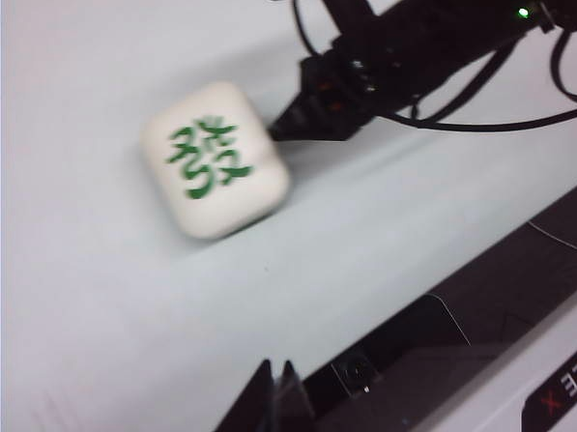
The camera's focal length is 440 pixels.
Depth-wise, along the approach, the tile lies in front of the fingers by 219 mm.
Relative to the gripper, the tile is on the left.
